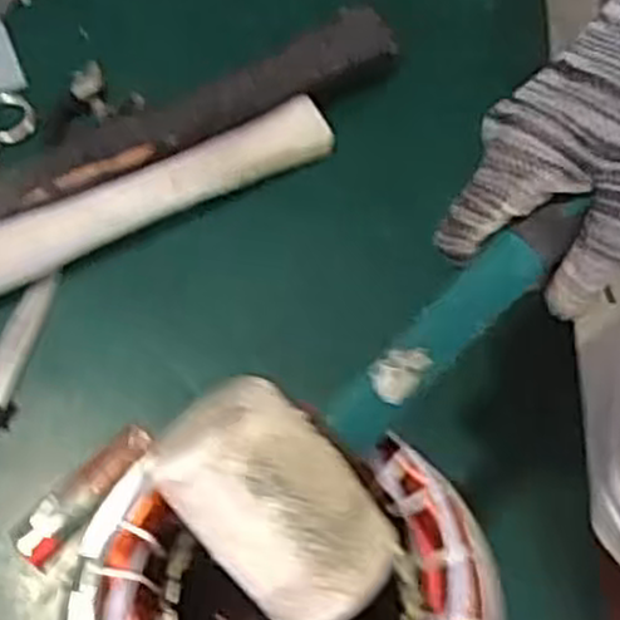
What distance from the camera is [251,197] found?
54.7 centimetres

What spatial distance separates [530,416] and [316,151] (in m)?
0.191

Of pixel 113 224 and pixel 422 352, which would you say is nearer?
pixel 422 352

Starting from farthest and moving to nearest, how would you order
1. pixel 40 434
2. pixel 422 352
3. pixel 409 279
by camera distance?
pixel 409 279 > pixel 40 434 > pixel 422 352

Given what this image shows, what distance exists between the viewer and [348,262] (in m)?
0.555

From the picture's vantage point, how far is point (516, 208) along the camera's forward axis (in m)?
0.340

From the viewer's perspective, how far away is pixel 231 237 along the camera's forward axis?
0.541 metres

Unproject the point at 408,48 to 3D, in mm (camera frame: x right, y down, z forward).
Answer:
(59, -156, 581)

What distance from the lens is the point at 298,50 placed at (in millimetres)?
558

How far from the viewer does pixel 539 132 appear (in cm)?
33.5

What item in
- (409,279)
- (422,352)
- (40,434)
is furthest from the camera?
(409,279)

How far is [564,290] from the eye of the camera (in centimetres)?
35.3

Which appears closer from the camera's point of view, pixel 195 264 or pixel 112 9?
pixel 195 264

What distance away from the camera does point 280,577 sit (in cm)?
28.0

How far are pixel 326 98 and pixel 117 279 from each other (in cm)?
16.3

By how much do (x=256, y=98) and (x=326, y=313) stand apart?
0.427ft

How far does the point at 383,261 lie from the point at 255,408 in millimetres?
290

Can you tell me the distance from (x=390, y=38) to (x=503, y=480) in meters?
0.265

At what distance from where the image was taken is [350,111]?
22.36 inches

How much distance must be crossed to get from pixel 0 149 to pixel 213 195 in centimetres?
13.1

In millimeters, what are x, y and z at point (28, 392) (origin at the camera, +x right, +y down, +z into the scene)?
(-148, 43, 498)

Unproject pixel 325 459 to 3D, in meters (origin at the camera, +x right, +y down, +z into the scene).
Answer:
(0.005, 0.045, 0.289)
